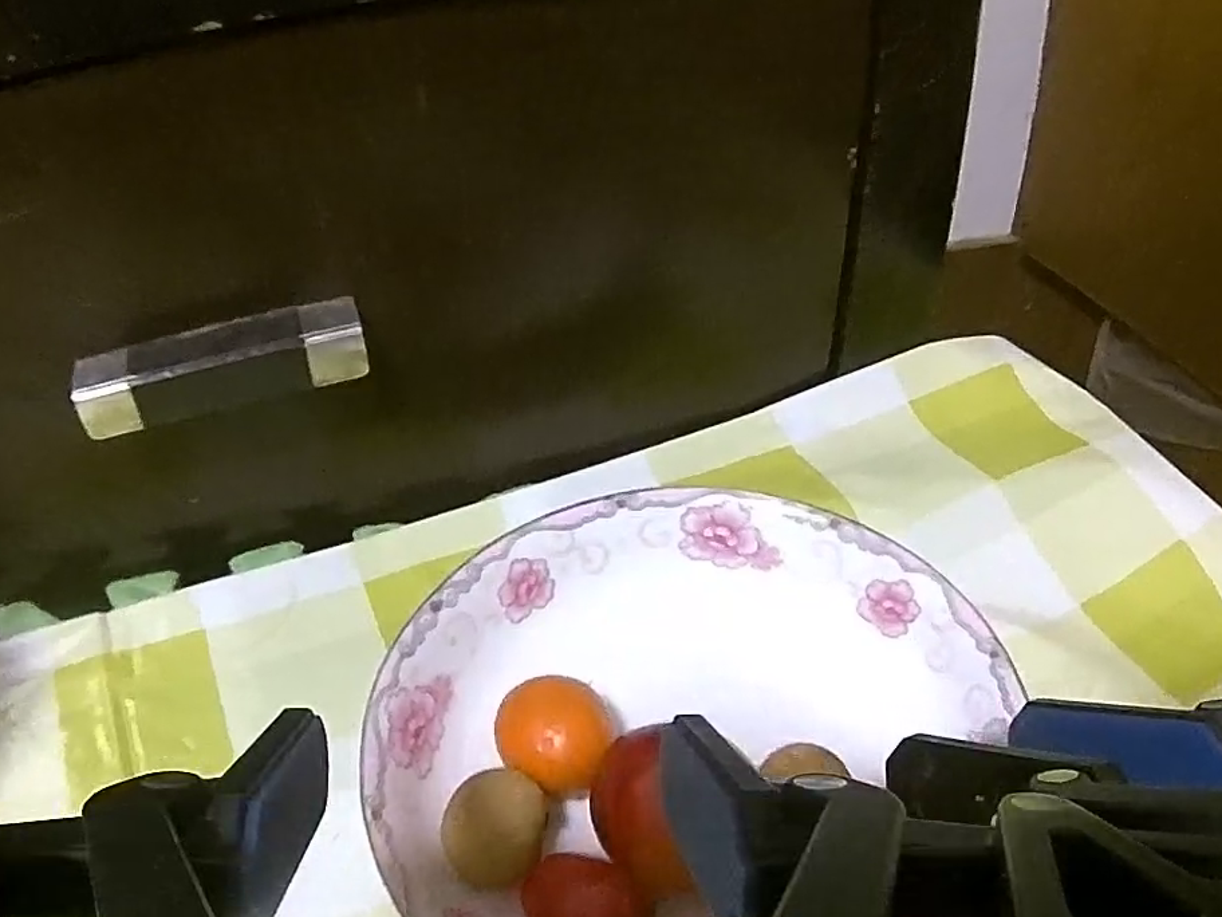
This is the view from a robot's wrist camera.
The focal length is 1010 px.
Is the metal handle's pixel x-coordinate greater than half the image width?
No
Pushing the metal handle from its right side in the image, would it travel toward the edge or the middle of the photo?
The edge
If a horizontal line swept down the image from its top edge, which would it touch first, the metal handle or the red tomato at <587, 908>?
The metal handle
